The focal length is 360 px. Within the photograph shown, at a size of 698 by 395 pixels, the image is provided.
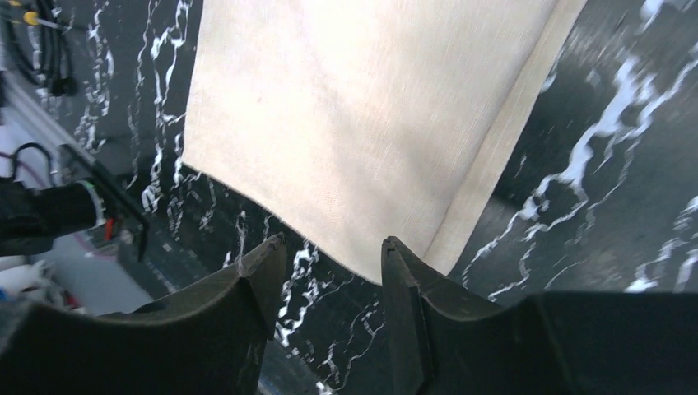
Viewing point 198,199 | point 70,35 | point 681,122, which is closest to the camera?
point 681,122

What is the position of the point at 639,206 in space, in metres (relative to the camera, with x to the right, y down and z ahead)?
(0.143, 0.002, 0.175)

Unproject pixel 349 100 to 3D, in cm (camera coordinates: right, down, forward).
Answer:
(0.0, -6.6, 23.5)

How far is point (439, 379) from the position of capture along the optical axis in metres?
0.063

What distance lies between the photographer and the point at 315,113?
0.253m

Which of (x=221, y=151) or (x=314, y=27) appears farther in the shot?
(x=221, y=151)

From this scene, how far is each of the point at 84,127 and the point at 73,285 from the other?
32.9 cm

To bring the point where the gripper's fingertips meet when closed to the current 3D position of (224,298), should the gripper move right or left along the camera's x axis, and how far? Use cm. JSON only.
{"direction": "left", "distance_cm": 2.1}

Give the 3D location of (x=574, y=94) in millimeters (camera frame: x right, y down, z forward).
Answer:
(113, -53, 177)

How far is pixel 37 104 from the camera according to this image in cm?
50.7

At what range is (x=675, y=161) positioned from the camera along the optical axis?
0.536 feet

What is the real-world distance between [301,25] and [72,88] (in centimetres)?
37.4

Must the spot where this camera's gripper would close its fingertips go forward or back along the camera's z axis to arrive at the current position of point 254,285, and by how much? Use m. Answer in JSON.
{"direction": "back", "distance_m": 0.050}

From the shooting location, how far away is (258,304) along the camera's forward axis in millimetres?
103

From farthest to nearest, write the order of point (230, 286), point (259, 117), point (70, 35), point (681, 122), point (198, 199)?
point (70, 35)
point (198, 199)
point (259, 117)
point (681, 122)
point (230, 286)

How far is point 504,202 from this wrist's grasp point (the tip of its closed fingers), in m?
0.116

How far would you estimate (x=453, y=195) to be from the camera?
0.220 metres

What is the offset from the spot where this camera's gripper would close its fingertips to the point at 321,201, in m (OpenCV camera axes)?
(-0.013, -0.018, 0.122)

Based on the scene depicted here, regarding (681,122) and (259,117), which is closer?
(681,122)

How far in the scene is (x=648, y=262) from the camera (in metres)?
0.179

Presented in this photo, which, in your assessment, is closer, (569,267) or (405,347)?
(405,347)

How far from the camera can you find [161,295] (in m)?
0.454

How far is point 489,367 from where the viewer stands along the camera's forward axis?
1.85 inches

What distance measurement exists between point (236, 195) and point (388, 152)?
166 mm

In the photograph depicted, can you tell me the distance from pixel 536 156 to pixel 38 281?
79.7 cm

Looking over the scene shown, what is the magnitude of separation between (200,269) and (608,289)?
368 mm

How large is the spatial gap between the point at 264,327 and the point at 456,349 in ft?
0.250
